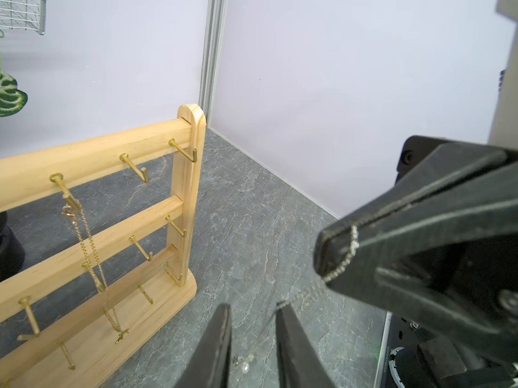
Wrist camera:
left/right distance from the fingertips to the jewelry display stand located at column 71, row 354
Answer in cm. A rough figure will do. About 22 cm to the left.
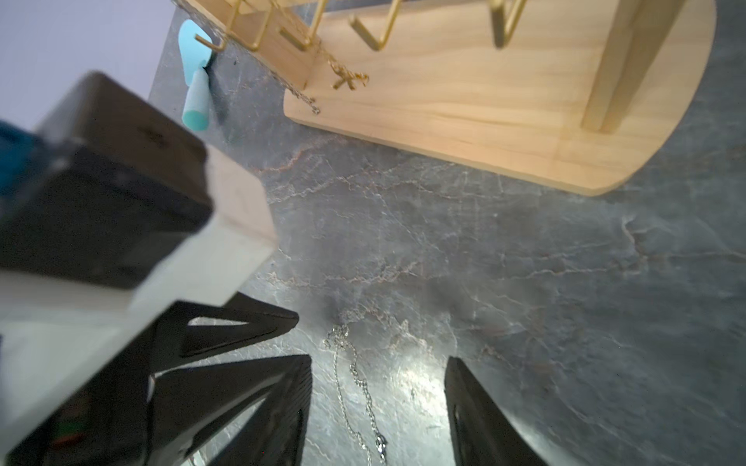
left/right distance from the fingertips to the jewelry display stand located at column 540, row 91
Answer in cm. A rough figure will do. About 8 cm to the right.
